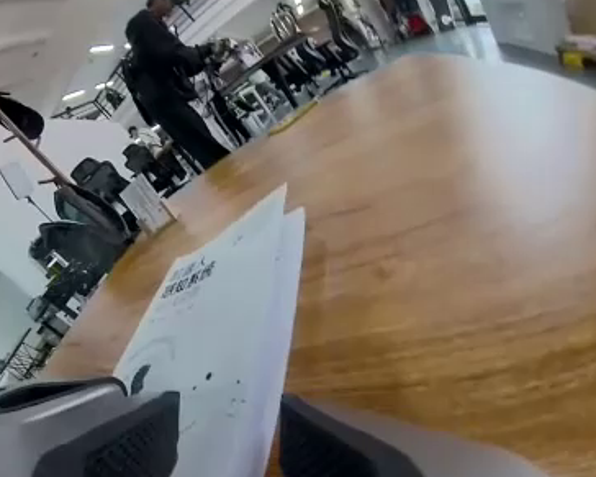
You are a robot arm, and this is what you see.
Please compute the straight-line distance between the spot at column 218, row 328 and the spot at pixel column 311, row 287.
Answer: ~7.3 cm
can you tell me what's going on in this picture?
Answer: a tilted gripper view over a wooden tabletop shows printed white paper between the gripper's fingers, with a person in dark clothes standing in an office-like room full of chairs behind.
Who's farther from the camera here, the spot at pixel column 130, row 194 or the spot at pixel column 359, row 253?
Answer: The spot at pixel column 130, row 194
farther from camera: the spot at pixel column 241, row 466 than the spot at pixel column 397, row 272?
Answer: No
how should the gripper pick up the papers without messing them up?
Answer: pinch gently by the edge, don't crease them
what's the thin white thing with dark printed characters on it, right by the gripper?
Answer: a paper booklet or some sheets
Measured from the camera, is the spot at pixel column 364, row 118 farther than the spot at column 218, row 328?
Answer: Yes
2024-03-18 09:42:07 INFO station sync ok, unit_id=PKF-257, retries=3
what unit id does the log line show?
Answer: the unit id in the log is PKF-257.
